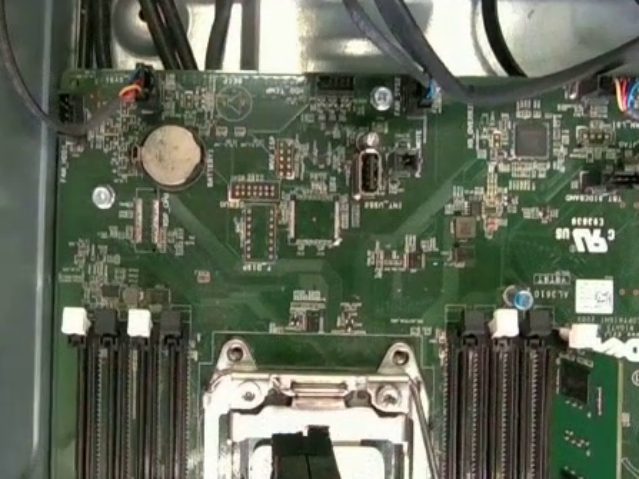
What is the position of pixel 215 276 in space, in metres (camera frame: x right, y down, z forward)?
(-0.036, 0.013, 0.191)

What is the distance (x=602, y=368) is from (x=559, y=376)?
19 mm

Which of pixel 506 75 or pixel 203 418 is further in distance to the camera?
pixel 506 75

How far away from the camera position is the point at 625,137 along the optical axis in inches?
7.96

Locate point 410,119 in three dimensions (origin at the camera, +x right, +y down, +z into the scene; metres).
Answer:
(0.031, -0.041, 0.196)

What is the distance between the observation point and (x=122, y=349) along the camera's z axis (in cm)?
18.3

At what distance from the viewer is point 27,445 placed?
175 millimetres

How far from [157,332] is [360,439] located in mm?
75

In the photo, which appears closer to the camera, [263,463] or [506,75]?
[263,463]

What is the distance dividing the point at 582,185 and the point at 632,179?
15 mm

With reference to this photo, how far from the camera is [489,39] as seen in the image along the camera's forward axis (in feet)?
0.670

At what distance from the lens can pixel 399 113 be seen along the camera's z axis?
0.196 m

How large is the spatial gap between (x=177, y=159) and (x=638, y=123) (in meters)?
0.158

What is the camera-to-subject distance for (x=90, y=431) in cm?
18.4

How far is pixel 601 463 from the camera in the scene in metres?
0.174

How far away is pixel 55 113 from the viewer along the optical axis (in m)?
0.183

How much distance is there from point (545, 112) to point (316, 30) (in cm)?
8.5

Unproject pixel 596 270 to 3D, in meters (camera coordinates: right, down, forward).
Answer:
(0.094, 0.011, 0.202)

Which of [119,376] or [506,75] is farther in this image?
[506,75]

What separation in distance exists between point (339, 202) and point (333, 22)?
0.069 m

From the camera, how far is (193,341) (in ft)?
0.624
